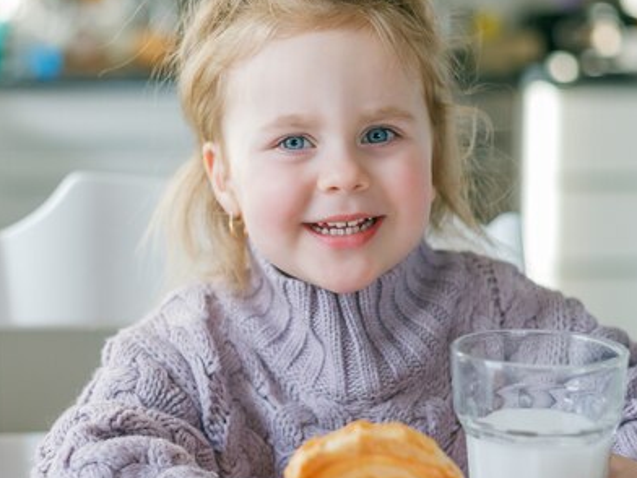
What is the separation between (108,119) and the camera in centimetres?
342

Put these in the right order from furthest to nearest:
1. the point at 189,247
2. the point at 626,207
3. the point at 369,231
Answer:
the point at 626,207, the point at 189,247, the point at 369,231

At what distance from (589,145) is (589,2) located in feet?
2.55

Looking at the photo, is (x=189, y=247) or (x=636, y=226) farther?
(x=636, y=226)

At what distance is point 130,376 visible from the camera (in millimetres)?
990

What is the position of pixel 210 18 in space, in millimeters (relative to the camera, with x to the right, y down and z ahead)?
(-80, -162, 1085)

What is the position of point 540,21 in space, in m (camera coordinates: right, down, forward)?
(0.58, -0.57, 3.88)

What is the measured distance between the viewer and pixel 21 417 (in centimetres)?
332

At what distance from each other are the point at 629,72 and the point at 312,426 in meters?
2.62

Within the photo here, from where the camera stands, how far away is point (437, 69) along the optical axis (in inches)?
43.3

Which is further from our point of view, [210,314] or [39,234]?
[39,234]

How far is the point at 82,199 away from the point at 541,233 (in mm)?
2225

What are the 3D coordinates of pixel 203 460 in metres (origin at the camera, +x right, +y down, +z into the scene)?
(-0.08, 0.15, 1.00)

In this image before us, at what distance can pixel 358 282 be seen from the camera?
3.30 ft

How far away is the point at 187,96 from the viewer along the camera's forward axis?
1.11 m

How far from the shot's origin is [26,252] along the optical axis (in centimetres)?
128

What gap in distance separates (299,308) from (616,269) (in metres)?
2.46

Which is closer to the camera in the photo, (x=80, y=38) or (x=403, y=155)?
(x=403, y=155)

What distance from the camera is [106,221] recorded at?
1.32 meters

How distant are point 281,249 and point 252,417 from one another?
0.43 feet

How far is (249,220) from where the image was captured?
3.31ft

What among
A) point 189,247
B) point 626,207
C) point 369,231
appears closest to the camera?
point 369,231

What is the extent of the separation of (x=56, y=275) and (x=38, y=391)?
2070mm
